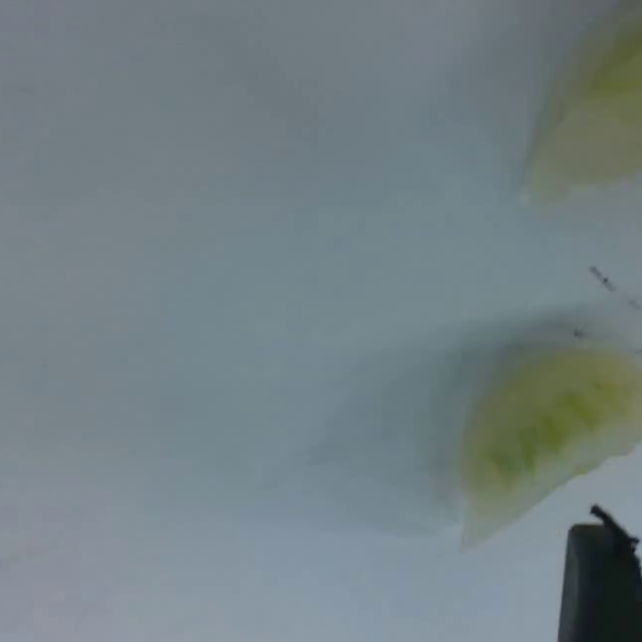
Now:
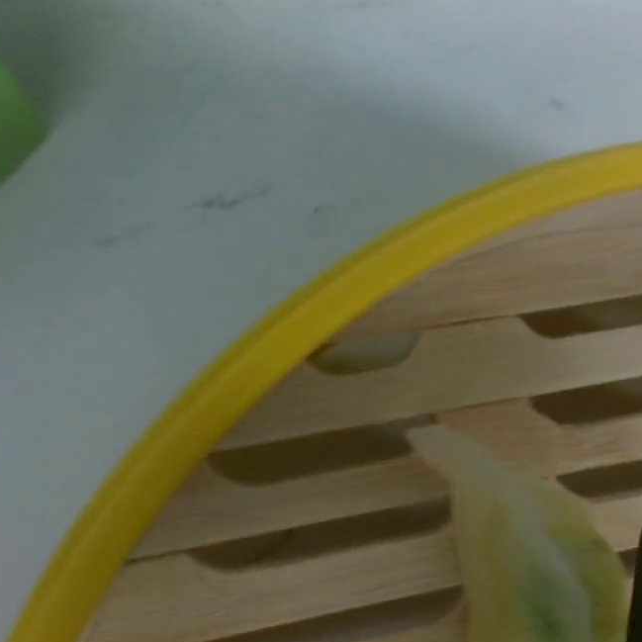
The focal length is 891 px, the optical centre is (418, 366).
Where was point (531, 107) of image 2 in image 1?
out of view
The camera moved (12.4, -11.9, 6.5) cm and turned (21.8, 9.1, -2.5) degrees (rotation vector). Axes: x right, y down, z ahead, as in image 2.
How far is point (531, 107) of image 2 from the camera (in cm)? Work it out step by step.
In image 1: out of view, so can't triangulate
Estimated depth ≈ 19.4 cm
